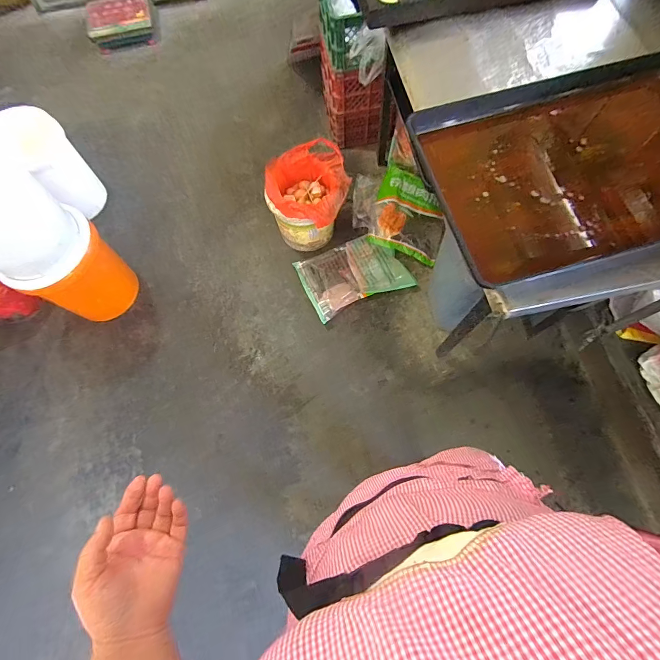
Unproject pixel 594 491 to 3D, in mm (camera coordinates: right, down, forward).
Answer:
(853, 521, 1171)

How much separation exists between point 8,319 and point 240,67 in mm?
1653

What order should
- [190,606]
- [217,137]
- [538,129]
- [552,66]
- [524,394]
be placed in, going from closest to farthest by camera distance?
[538,129] → [552,66] → [190,606] → [524,394] → [217,137]

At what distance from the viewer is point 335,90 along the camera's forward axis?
145.7cm

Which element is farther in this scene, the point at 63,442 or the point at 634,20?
the point at 63,442

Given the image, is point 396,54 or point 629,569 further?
point 396,54

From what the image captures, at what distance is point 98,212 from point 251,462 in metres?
1.314

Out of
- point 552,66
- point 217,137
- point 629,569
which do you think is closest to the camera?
point 629,569

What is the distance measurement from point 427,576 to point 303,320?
1232mm

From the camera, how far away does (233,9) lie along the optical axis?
7.068ft

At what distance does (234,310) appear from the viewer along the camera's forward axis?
4.797 ft

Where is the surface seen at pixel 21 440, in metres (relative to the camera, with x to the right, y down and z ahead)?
(-1.134, 0.405, 1.336)

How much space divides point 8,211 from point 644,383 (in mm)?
1985

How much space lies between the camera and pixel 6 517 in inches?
48.01

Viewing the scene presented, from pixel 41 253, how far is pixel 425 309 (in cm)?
133.7

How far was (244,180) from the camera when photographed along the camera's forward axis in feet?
5.535

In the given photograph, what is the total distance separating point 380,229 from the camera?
1.450m

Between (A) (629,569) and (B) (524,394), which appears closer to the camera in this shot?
(A) (629,569)

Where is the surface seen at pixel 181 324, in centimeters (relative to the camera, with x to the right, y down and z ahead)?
(-59.9, -2.1, 146.1)

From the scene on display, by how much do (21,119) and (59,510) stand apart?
137.8cm

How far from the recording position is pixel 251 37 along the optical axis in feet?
6.573

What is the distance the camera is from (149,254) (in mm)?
1569

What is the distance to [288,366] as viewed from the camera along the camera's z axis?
1368 millimetres
